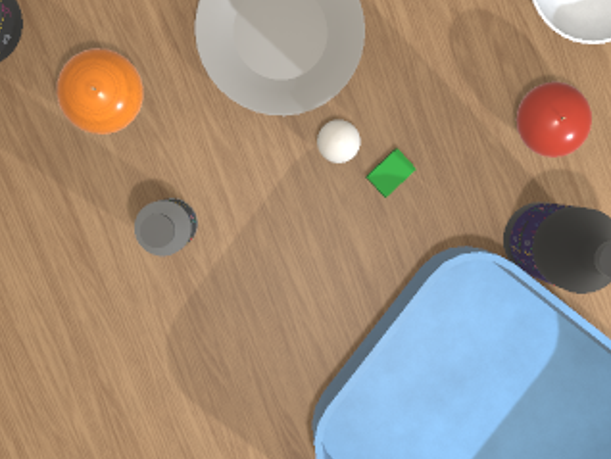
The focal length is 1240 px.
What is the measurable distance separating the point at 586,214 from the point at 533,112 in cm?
16.8

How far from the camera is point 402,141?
1265mm

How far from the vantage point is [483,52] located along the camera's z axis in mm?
1262

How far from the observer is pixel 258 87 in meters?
1.249

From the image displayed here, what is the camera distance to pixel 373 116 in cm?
126.3

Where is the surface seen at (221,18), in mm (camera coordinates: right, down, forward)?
(-82, -208, 1245)

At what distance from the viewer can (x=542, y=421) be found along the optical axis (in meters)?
1.279

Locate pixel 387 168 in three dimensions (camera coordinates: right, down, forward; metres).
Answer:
(0.081, -0.061, 1.238)

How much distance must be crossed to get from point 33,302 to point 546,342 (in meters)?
0.526

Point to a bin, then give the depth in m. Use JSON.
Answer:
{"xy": [490, 427], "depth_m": 1.278}

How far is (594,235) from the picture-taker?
1036 millimetres

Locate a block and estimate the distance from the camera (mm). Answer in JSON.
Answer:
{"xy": [391, 173], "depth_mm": 1238}

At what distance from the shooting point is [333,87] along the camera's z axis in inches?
48.86

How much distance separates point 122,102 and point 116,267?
0.176 metres

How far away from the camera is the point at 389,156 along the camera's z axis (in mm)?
1237
